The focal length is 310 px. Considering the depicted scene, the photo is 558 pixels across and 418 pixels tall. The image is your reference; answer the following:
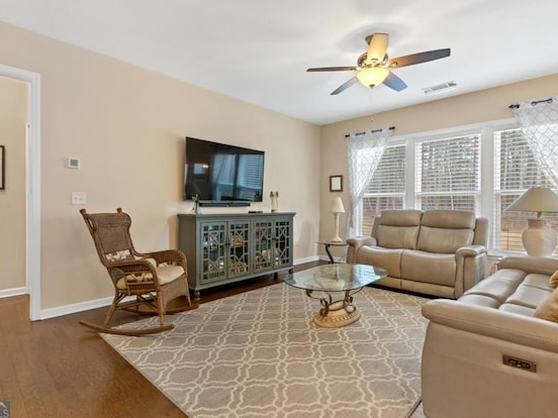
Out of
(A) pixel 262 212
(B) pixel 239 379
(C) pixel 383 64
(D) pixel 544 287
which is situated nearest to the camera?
(B) pixel 239 379

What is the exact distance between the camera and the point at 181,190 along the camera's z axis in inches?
149

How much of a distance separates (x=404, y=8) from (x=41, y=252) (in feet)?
12.1

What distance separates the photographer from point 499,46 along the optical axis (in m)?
3.01

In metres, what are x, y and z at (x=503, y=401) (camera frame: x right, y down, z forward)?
(0.92, 0.79, 1.31)

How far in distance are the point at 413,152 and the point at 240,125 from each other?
106 inches

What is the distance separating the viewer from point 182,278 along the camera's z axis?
287 cm

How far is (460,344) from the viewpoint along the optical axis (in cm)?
141

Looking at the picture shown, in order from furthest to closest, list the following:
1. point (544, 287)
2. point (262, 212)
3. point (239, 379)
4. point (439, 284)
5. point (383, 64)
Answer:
point (262, 212)
point (439, 284)
point (383, 64)
point (544, 287)
point (239, 379)

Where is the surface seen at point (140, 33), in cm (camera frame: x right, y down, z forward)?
(-124, -157, 271)

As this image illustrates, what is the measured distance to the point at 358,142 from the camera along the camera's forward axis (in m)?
5.30

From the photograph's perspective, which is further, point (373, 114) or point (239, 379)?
point (373, 114)

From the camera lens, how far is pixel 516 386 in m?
1.29

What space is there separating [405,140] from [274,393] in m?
4.29

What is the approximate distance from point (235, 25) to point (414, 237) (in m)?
3.34

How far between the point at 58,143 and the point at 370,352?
3.23 metres

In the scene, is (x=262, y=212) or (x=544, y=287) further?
(x=262, y=212)

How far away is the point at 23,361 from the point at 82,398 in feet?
2.38

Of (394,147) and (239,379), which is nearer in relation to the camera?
(239,379)

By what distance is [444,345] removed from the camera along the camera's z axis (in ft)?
4.75

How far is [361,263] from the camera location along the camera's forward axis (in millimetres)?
4062

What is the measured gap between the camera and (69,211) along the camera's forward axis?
115 inches

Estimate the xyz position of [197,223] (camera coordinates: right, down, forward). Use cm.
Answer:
(-92, 16, 345)
